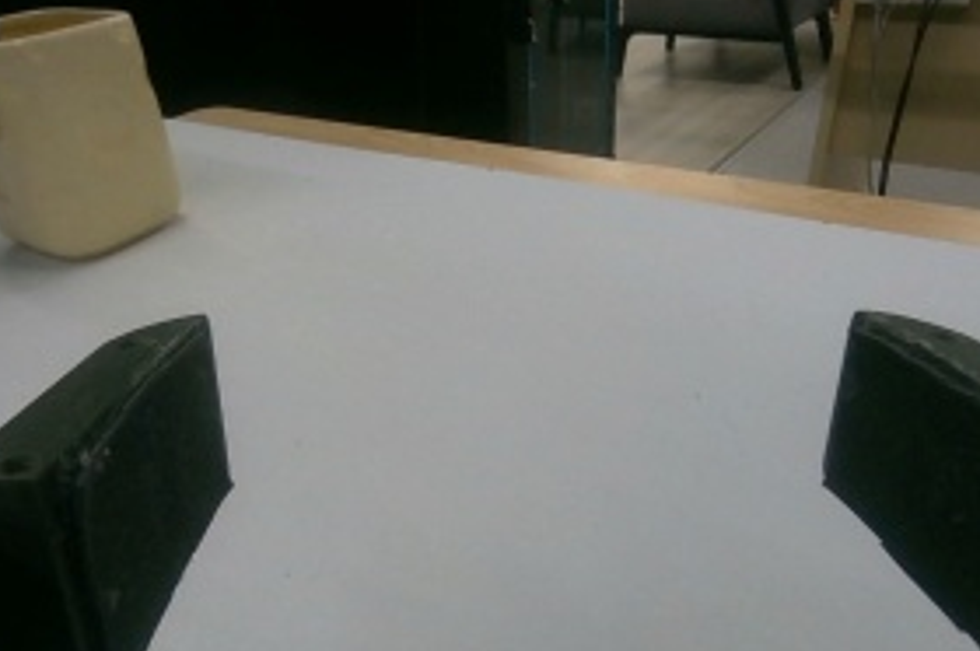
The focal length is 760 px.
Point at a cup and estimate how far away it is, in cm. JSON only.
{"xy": [47, 99], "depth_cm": 35.8}
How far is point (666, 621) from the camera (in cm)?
19.2
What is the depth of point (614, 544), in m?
0.215
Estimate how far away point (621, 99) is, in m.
3.180
